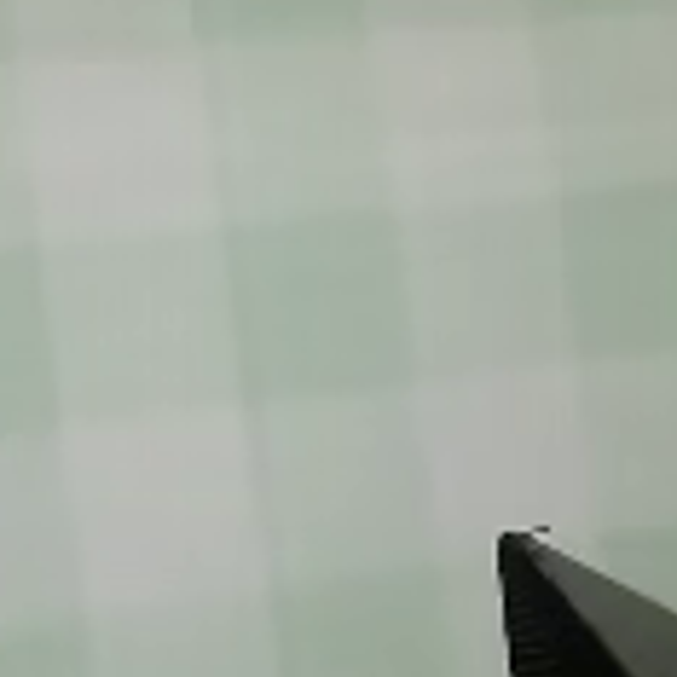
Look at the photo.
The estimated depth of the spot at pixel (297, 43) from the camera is 301 millimeters.
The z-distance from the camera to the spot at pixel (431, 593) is 304 millimeters.
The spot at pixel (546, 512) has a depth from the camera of 312 millimeters.
